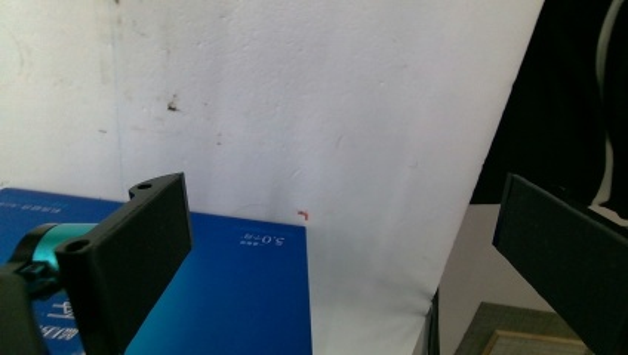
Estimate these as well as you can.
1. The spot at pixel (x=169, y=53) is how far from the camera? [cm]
23.1 centimeters
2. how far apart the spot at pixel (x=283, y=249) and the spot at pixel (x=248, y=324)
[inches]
3.0 inches
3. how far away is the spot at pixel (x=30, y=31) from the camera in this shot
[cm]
22.2 centimeters
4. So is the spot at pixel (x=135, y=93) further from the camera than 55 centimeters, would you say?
no
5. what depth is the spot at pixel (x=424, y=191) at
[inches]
11.2 inches
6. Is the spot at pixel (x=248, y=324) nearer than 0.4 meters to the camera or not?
yes
